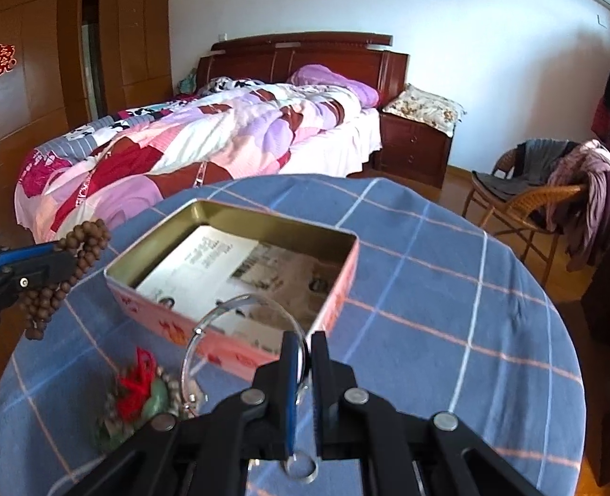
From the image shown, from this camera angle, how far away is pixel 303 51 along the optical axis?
79.03 inches

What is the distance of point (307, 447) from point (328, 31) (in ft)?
8.792

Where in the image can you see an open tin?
[337, 275]

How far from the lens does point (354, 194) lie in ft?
1.347

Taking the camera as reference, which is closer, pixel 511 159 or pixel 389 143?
pixel 511 159

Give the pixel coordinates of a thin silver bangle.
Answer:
(233, 318)

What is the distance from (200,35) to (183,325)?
137.61 inches

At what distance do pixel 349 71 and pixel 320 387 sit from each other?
2.320 meters

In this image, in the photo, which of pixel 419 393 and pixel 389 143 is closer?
pixel 419 393

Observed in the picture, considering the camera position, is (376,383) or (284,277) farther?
(284,277)

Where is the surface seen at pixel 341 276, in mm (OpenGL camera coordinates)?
(28, -22, -221)

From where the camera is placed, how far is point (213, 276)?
0.936 ft

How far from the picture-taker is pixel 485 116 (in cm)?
176.6

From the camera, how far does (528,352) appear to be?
0.195 m

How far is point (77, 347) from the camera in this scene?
0.193 meters

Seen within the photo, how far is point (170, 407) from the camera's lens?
0.152 meters

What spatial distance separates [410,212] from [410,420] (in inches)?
13.76

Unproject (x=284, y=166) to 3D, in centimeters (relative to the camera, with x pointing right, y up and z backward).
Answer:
(-6.9, 27.6, -95.0)

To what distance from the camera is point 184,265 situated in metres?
0.297
